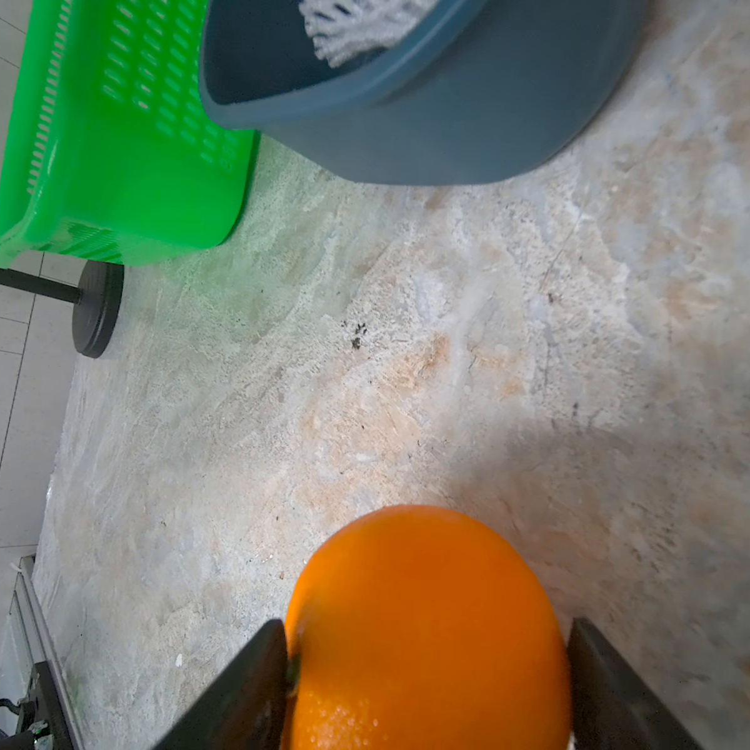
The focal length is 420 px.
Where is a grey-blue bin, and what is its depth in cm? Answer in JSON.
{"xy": [459, 107], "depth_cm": 10.7}
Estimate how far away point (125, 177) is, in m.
0.223
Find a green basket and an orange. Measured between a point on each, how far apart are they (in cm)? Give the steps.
Green basket: at (125, 178), depth ≈ 22.3 cm
Orange: at (425, 644), depth ≈ 7.3 cm
Difference across the image ≈ 21.6 cm
Depth difference = 22.3 - 7.3 = 15.0 cm
Distance = sqrt(difference across the image^2 + depth difference^2) = sqrt(21.6^2 + 15.0^2) = 26.3 cm
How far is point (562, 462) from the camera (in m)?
0.123
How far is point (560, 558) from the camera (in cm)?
11.9
